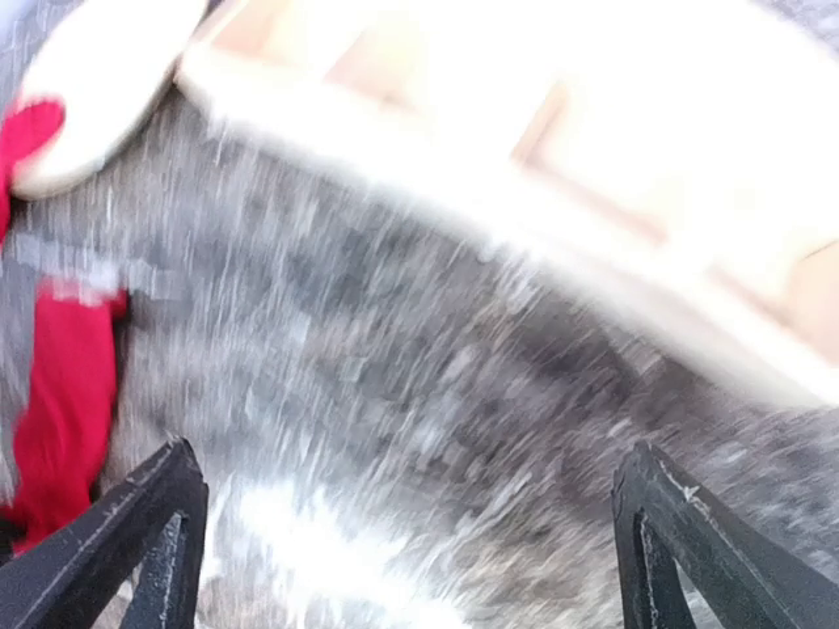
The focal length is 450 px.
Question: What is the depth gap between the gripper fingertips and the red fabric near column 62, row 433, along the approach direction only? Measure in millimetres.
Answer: Something like 67 millimetres.

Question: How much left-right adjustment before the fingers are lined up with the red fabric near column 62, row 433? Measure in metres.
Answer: Roughly 0.188 metres left for the red fabric near column 62, row 433.

